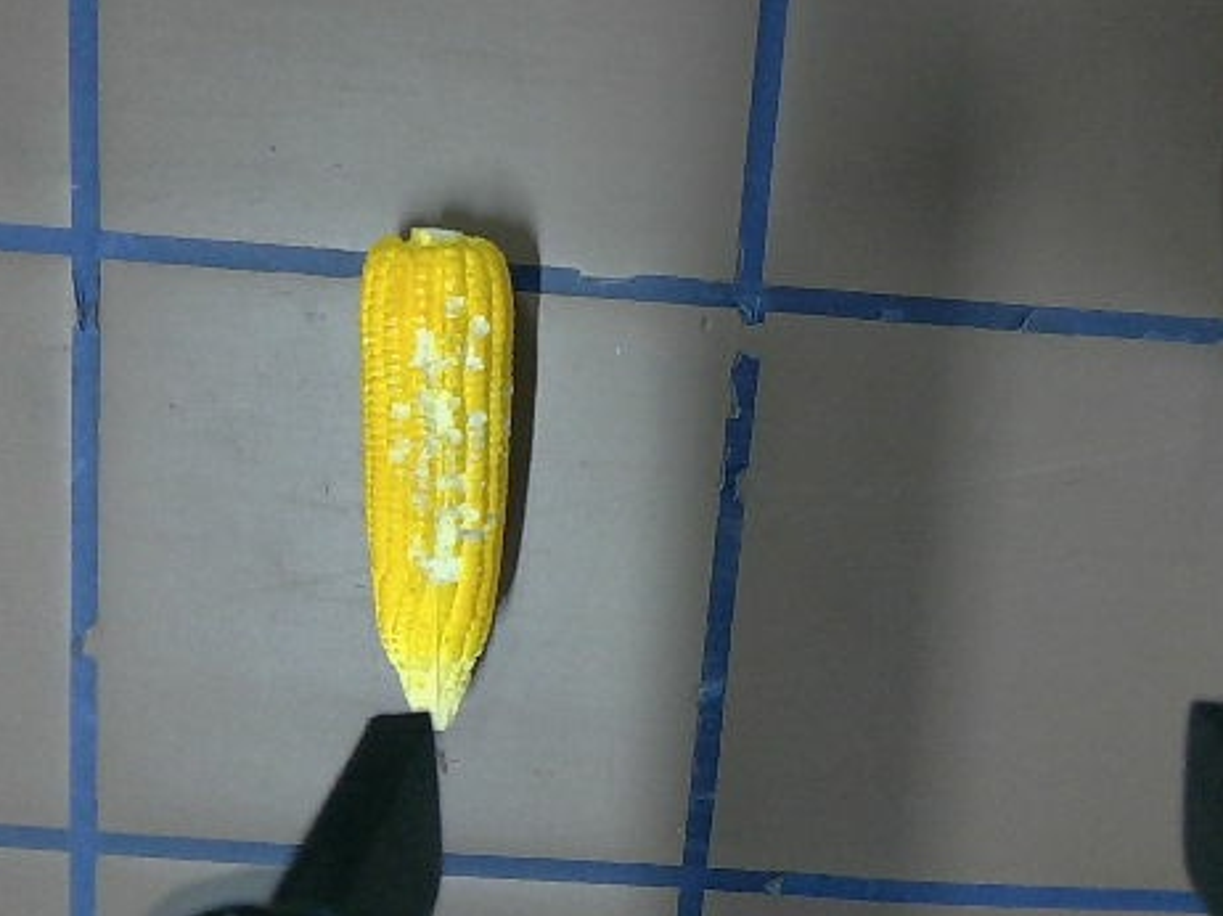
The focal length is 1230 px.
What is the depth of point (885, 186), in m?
0.44
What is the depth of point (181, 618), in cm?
46.4
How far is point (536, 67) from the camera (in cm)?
43.2
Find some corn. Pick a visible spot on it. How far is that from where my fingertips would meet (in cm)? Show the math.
Where the fingertips would meet: pixel (801, 736), depth: about 16.0 cm
Corn: pixel (438, 284), depth: about 39.8 cm
Forward = object depth - fingertip depth = 39.8 - 16.0 = 23.8 cm
Right of the fingertips: about -9.9 cm
Down from the fingertips: about -6.1 cm
Straight-line distance = sqrt(forward^2 + right^2 + down^2) = sqrt(23.8^2 + (-9.9)^2 + (-6.1)^2) = 26.5 cm
